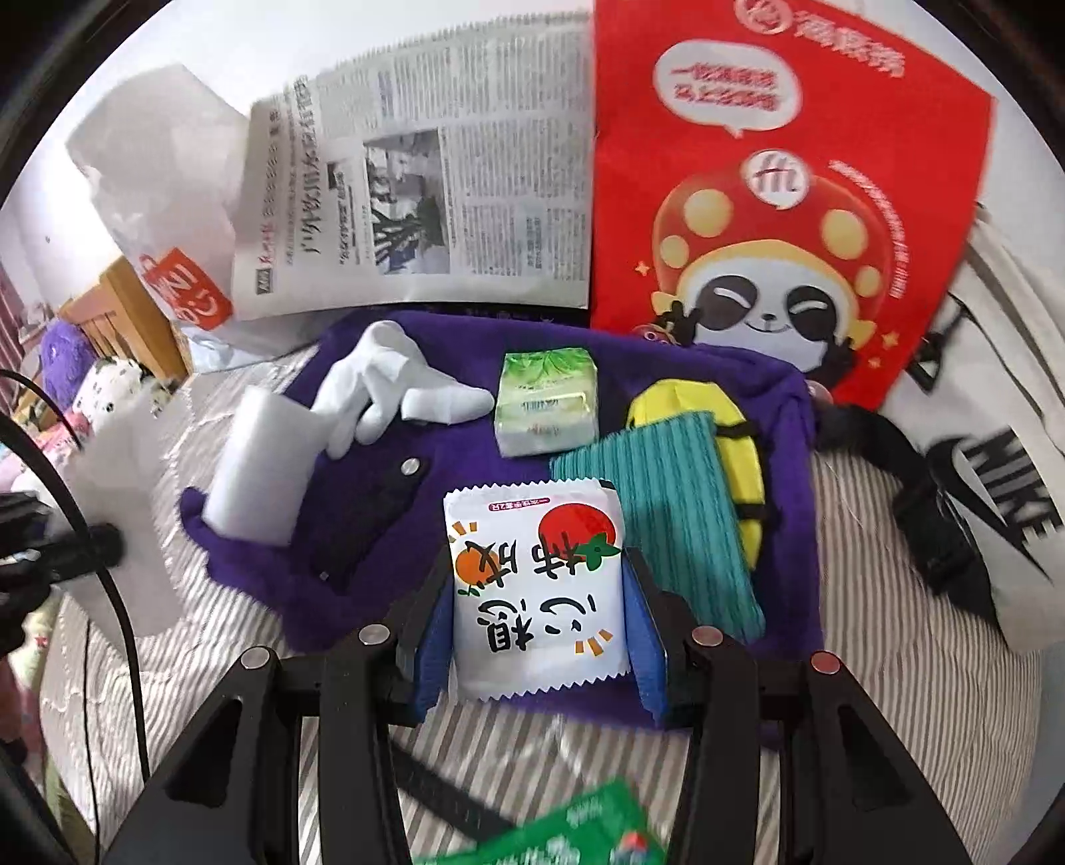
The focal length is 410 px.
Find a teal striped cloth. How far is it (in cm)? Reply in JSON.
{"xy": [667, 472], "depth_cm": 17.7}
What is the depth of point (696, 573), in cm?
14.5
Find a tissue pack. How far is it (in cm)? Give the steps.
Position in the image: (549, 398)
Edge pixels: (496, 406), (596, 397)
Apparent span = sqrt((596 - 496)^2 + (406 - 397)^2) = 100 px
Real span ≈ 5.6 cm
Depth = focal length * real span / apparent span = 410 * 5.6 / 100 = 23.0 cm
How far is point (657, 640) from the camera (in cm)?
7.7
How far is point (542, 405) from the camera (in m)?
0.23
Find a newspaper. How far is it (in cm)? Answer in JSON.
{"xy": [426, 170], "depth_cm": 20.8}
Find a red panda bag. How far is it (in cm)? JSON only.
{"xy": [789, 164], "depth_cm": 14.3}
